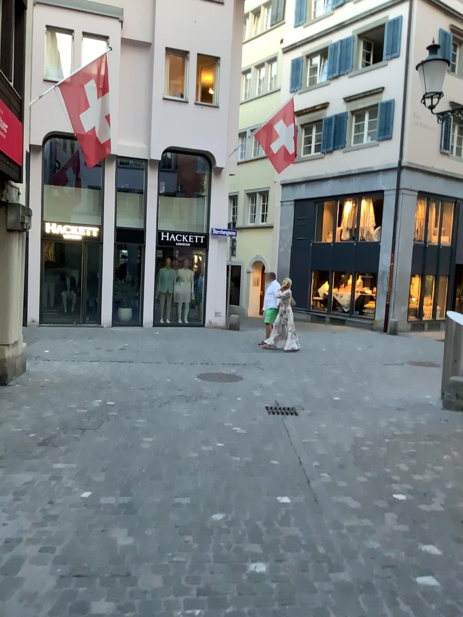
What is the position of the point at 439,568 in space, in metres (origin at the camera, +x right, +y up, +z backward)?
(1.08, -1.39, -2.66)

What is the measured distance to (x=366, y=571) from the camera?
2.61m

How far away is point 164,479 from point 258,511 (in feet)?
2.60

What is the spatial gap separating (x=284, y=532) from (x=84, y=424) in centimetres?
267

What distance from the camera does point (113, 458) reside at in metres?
4.09

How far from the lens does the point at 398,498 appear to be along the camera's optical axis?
3.59 m

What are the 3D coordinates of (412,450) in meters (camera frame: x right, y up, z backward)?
(1.67, -1.37, -4.70)

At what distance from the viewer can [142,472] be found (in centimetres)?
382

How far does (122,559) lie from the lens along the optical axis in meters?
2.57

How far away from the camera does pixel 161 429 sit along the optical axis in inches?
195

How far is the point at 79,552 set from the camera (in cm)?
261

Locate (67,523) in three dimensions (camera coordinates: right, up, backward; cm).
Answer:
(-93, -126, -292)

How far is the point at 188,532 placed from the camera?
9.48ft

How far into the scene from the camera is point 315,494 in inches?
142
